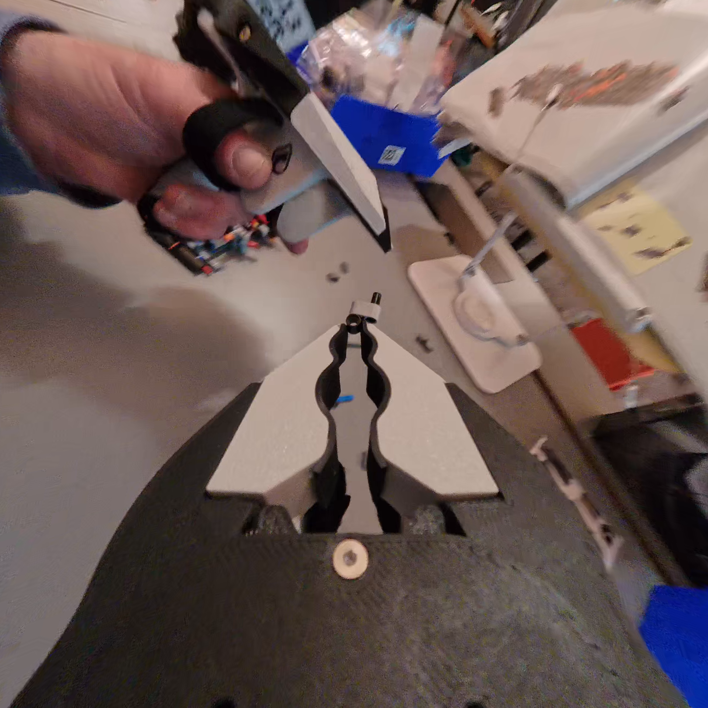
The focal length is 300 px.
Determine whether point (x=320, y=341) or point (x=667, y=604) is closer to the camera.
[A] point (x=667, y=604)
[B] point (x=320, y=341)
B
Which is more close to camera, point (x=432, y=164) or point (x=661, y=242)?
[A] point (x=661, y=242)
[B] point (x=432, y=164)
A
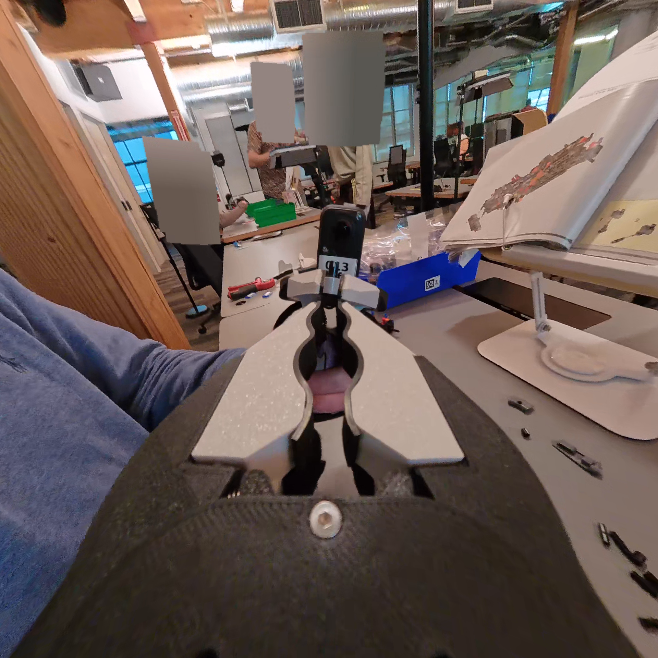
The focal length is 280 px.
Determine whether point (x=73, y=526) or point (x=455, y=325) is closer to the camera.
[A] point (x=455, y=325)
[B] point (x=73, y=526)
B
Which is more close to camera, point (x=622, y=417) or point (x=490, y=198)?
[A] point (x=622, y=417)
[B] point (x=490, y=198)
A
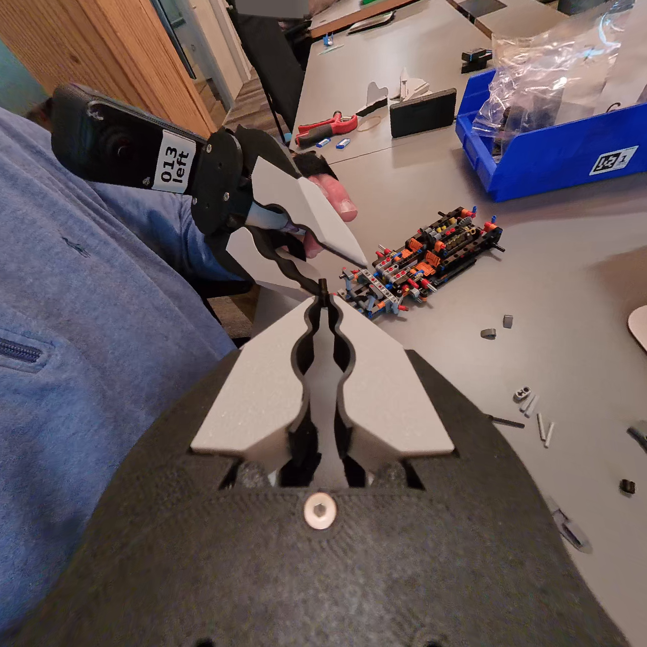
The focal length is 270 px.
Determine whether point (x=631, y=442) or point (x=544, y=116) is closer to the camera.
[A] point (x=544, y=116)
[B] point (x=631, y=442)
B
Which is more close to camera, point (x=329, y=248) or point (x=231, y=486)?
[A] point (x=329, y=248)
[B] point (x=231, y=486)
B
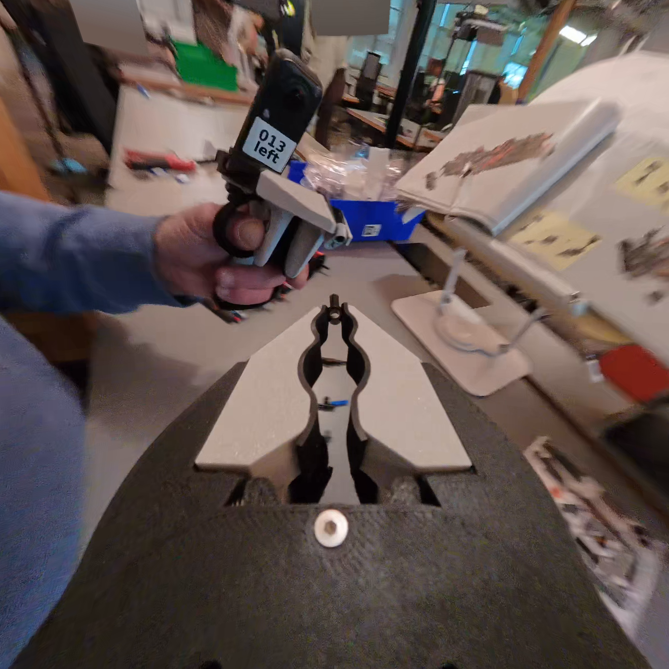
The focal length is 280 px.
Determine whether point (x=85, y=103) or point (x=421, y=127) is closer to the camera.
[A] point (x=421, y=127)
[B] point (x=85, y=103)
B
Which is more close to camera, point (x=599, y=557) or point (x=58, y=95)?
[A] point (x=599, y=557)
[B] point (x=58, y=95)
A
